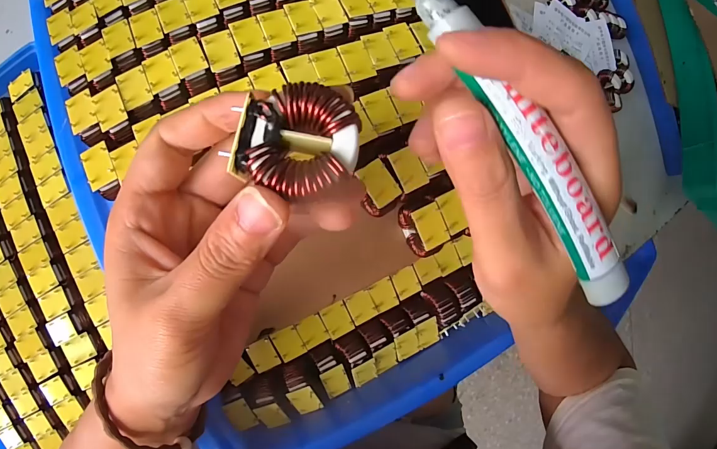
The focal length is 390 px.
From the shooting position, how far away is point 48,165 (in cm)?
20.8

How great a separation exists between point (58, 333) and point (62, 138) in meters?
0.14

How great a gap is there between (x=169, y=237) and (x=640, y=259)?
35.31 inches

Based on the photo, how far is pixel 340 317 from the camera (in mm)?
263

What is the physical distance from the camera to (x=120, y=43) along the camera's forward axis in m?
0.19

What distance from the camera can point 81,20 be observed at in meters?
0.18

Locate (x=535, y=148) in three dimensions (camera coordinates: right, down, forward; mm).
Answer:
(50, -21, 100)

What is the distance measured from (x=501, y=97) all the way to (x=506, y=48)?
0.058 feet

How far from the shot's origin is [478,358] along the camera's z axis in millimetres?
249

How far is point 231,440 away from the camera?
0.22 m

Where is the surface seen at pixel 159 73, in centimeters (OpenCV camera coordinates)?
(-11.3, -9.0, 19.4)

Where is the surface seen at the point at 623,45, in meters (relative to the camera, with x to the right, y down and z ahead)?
(0.411, -0.268, 0.443)

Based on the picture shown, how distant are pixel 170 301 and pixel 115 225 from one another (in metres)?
0.04

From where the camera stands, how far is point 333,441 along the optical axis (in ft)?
0.72

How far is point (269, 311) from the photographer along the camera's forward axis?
232 mm

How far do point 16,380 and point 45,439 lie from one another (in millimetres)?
53

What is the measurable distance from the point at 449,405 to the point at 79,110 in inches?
17.86

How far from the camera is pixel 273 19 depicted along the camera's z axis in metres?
0.21
